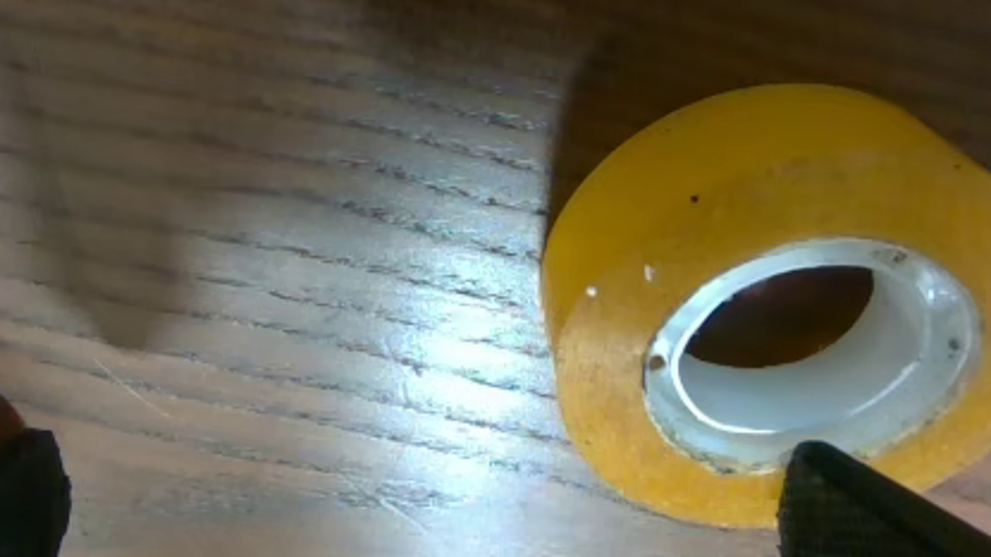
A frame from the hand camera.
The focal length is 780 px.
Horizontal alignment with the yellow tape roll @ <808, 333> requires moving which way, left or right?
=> Right
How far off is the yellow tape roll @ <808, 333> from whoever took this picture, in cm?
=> 10.6 centimetres
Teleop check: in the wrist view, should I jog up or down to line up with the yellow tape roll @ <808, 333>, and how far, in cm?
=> 1.0 centimetres up
